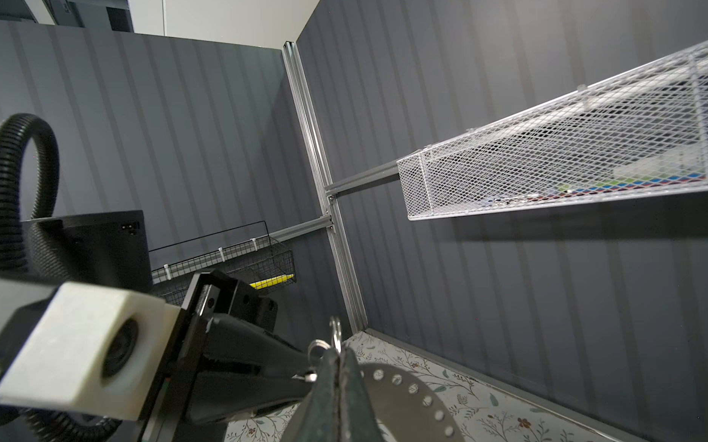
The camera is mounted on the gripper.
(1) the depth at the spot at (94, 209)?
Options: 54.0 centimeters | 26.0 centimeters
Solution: 54.0 centimeters
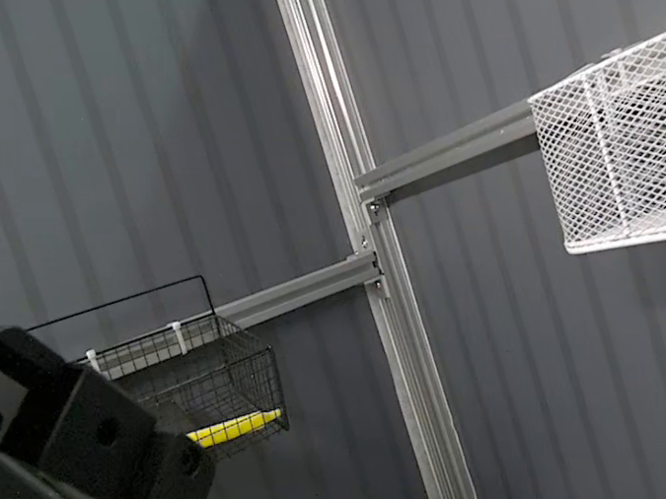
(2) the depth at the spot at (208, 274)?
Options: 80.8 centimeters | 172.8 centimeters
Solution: 80.8 centimeters
